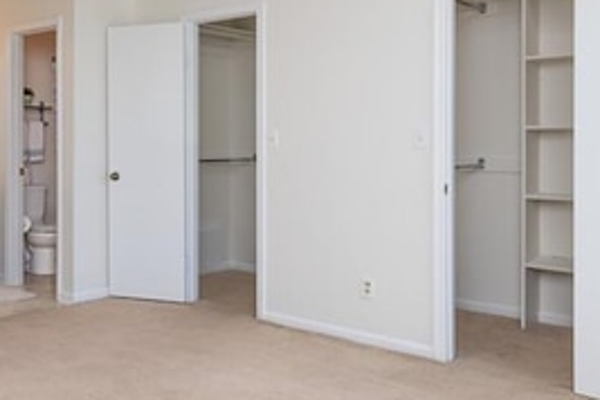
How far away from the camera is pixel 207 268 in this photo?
638 centimetres

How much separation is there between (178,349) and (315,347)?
29.9 inches

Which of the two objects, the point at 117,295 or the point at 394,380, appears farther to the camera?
the point at 117,295

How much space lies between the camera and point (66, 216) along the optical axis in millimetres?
5057

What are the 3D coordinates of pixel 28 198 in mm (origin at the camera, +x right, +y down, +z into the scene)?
(-2394, 2, 6083)

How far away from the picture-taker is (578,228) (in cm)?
357

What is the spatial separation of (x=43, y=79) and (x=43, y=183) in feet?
3.11

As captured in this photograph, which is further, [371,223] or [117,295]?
[117,295]

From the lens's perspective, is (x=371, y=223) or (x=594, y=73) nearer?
(x=594, y=73)

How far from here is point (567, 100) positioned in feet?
16.0

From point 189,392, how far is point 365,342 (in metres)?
1.27

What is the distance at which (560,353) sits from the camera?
14.1 ft

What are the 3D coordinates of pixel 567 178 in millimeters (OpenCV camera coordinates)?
(1611, -157, 4937)

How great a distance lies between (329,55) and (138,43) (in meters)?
1.52

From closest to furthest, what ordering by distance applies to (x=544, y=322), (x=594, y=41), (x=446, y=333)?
1. (x=594, y=41)
2. (x=446, y=333)
3. (x=544, y=322)

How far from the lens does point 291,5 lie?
447cm

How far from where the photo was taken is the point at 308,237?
453 centimetres

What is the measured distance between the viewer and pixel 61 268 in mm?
5061

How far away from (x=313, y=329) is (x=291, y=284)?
30cm

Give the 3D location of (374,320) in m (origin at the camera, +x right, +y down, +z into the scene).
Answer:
(0.38, 0.66, 4.30)

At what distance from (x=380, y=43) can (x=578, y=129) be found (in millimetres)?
1131

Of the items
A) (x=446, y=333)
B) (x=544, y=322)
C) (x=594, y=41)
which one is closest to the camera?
(x=594, y=41)

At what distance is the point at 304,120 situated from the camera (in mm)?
4478
